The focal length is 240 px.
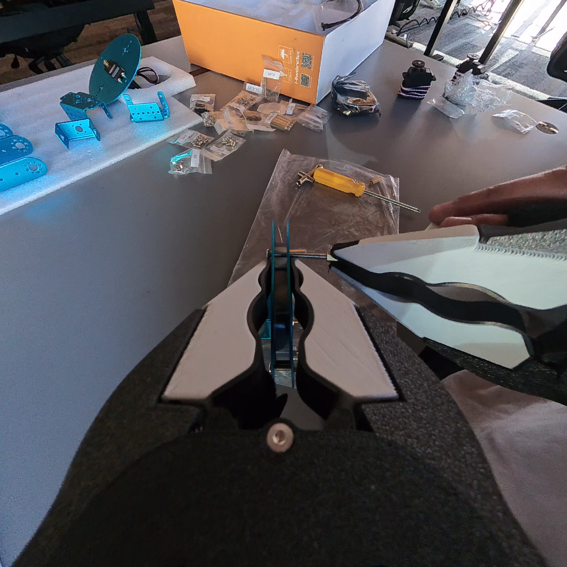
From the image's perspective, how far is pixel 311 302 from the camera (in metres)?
0.098

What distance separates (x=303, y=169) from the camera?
0.337m

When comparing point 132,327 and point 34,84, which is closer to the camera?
point 132,327

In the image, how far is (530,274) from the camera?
0.303 feet

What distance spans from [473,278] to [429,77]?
1.619 ft

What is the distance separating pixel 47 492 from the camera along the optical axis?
0.171 meters

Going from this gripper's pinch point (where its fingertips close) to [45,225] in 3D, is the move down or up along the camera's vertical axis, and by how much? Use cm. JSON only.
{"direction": "up", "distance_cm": 5.4}

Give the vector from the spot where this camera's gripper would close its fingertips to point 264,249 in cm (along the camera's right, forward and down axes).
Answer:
(-2.2, 12.2, -2.4)

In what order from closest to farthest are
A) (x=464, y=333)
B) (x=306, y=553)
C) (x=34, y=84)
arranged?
(x=306, y=553) → (x=464, y=333) → (x=34, y=84)

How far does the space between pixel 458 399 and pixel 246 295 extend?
0.226 meters

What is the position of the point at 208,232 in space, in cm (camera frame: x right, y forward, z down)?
(-9.0, 28.3, -6.0)

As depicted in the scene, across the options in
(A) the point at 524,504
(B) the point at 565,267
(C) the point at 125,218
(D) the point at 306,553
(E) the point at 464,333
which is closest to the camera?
(D) the point at 306,553

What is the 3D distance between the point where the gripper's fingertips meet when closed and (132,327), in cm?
17.3

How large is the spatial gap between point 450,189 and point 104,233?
44.8cm

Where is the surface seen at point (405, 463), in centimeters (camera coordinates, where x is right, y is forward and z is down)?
(2.4, 4.8, 3.6)

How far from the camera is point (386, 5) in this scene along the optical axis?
1.511ft

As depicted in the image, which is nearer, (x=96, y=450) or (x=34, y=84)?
(x=96, y=450)

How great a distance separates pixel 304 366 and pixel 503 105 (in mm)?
642

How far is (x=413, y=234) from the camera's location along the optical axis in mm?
112

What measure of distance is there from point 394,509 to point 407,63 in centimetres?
72.1

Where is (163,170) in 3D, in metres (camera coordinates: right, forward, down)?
(-0.166, 0.329, -0.156)

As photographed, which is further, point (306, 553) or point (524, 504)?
point (524, 504)

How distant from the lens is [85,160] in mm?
327

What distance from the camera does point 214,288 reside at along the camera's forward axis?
250mm

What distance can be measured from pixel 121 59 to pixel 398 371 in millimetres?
564

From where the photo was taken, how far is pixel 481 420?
0.664ft

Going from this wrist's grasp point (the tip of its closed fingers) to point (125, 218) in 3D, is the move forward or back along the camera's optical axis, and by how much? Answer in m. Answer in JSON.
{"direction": "forward", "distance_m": 0.135}
